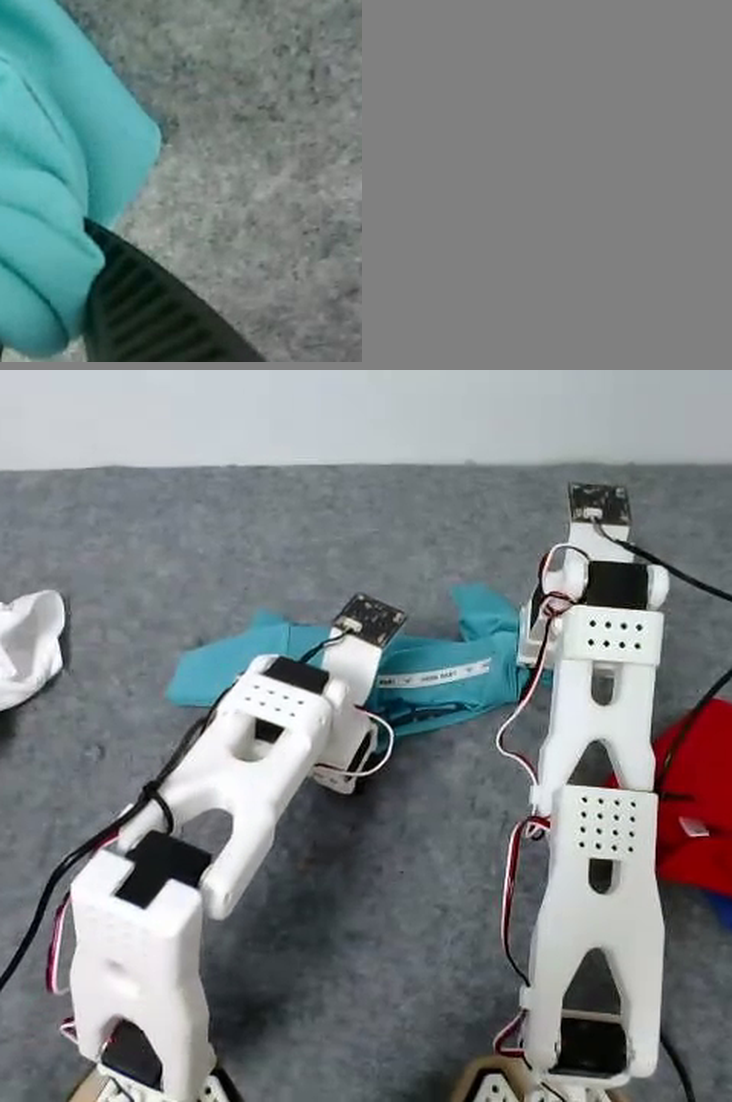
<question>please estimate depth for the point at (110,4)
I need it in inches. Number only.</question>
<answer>5.3</answer>
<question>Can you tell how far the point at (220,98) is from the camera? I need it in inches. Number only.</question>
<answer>5.6</answer>
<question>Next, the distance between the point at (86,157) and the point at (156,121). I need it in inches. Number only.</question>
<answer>0.7</answer>
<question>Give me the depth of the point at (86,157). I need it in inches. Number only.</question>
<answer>5.2</answer>
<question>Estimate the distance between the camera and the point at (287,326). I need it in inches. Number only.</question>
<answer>6.2</answer>
